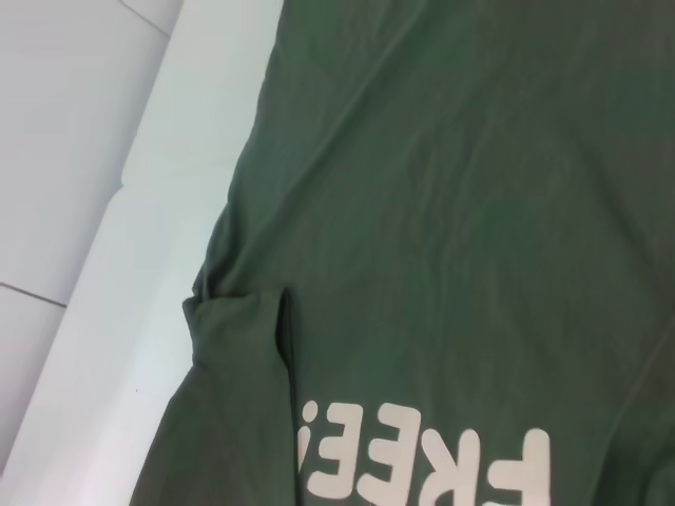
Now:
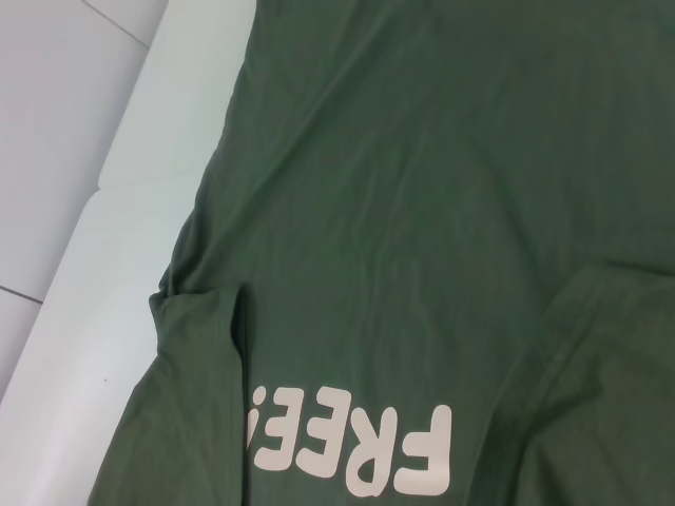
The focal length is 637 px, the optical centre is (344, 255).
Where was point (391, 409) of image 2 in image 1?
[472, 432]
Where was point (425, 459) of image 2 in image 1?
[518, 492]
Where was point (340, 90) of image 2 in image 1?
[387, 69]
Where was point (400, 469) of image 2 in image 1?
[486, 503]
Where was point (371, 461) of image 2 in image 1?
[450, 492]
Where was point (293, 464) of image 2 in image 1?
[354, 492]
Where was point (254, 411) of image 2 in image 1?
[305, 429]
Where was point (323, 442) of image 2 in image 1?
[388, 467]
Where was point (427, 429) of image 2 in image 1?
[519, 457]
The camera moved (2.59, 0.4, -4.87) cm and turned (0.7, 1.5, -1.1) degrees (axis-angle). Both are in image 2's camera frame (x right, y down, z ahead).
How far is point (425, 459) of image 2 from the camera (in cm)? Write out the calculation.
In image 1: (518, 492)
Lens distortion: small
Without the rotation = (518, 492) rotated by (-0.7, -1.5, 1.1) degrees = (496, 502)
Parallax in x = 496 - 425 = 71 px
Pixels from centre = 496 - 344 = 152 px
Depth = (focal length · move right - pixels from centre · move ahead) / parallax = (637 · 2.59 - 152 · (-4.87)) / 71 = (1649.83 - (-740.24)) / 71 = 2390.07 / 71 = 33.7 cm
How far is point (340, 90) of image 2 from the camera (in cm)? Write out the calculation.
In image 1: (387, 69)
Lens distortion: small
Without the rotation = (387, 69) rotated by (-0.7, -1.5, 1.1) degrees = (374, 78)
Parallax in x = 374 - 340 = 34 px
Pixels from centre = 374 - 344 = 30 px
Depth = (focal length · move right - pixels from centre · move ahead) / parallax = (637 · 2.59 - 30 · (-4.87)) / 34 = (1649.83 - (-146.1)) / 34 = 1795.93 / 34 = 52.8 cm
